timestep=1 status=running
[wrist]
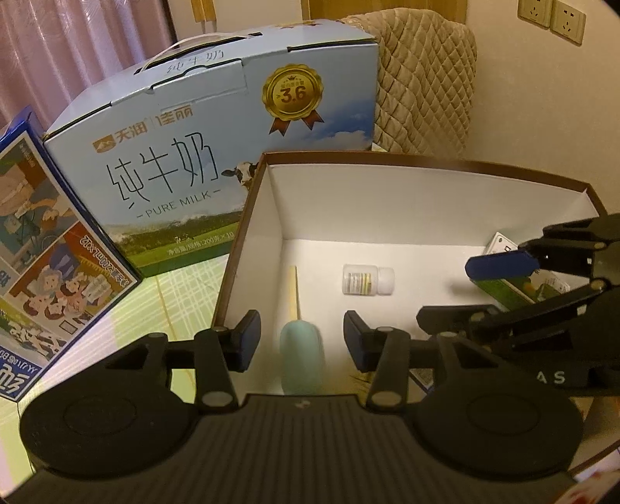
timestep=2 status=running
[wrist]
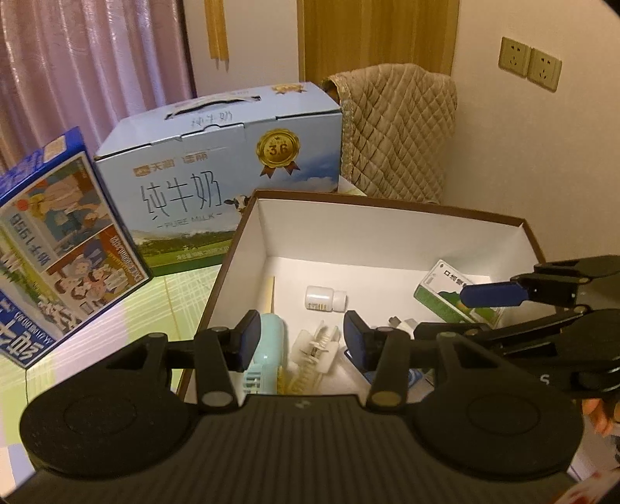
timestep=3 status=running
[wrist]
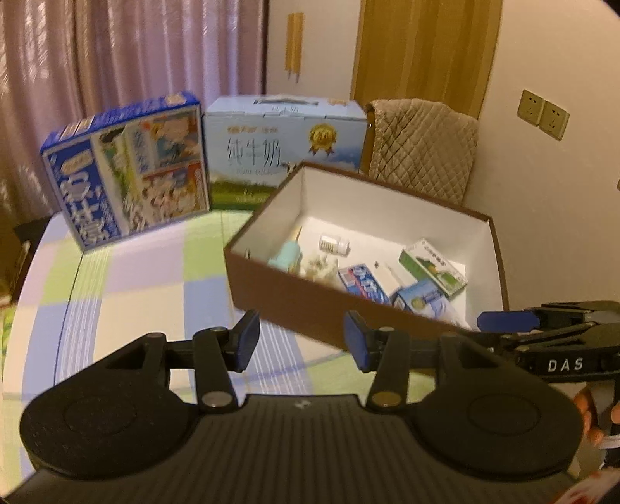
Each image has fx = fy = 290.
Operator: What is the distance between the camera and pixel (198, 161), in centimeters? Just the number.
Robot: 46.4
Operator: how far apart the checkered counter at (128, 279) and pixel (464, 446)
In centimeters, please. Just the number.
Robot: 48.6
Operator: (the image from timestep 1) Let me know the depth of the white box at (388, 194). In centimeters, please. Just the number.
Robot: 24.6
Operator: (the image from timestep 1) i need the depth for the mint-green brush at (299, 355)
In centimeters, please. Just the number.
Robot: 20.8
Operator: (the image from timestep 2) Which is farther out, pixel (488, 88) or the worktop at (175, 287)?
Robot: pixel (488, 88)
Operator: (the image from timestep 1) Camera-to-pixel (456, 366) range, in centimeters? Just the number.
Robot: 6.8
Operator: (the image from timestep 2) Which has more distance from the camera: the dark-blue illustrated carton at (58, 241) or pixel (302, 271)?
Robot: pixel (302, 271)
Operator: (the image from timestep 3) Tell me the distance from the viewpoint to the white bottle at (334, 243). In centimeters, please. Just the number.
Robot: 47.8
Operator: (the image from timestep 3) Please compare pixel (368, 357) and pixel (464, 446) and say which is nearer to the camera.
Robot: pixel (464, 446)
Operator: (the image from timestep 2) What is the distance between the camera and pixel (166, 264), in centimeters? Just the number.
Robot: 37.1
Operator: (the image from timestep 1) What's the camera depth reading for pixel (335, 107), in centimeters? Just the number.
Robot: 21.0
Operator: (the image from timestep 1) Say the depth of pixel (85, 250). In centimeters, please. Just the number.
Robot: 22.0
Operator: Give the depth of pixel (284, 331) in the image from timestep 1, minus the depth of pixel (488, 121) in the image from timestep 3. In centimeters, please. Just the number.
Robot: -49.9
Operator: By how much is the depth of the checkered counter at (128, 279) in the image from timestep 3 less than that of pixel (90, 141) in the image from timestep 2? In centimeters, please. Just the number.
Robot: 46.2
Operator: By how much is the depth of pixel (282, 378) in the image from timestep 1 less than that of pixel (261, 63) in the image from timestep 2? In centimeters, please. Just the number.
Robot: 30.7
